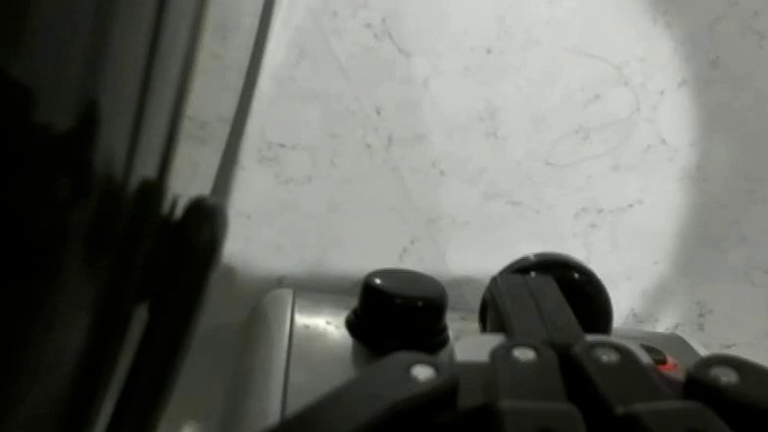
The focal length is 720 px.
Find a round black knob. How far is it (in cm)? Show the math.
Location: (395, 321)
Opposite edges: (350, 313), (446, 309)
Size in pixels = √((446 - 350)² + (313 - 309)²) = 96 px
True size ≈ 2.7 cm
Depth = focal length × true size / size in pixels = 720 × 2.7 / 96 = 20.3 cm
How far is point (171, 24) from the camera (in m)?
0.08
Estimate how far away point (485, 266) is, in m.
0.26
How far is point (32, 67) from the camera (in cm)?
6.1
